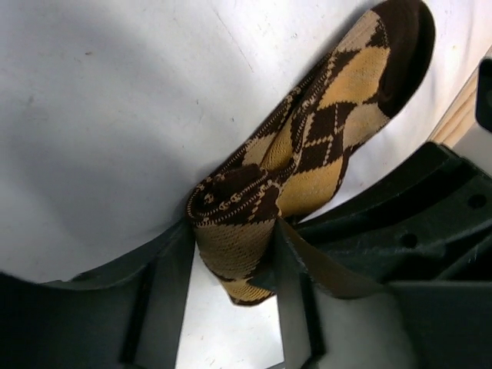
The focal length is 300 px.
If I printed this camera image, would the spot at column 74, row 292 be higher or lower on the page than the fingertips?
In the camera image, the spot at column 74, row 292 appears lower than the fingertips.
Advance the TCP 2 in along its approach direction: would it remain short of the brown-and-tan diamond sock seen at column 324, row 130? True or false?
False
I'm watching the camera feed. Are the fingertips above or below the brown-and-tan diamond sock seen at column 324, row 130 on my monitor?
The fingertips appear below the brown-and-tan diamond sock seen at column 324, row 130 in the image.
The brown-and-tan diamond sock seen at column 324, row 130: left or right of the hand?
Right, as far as I can tell.
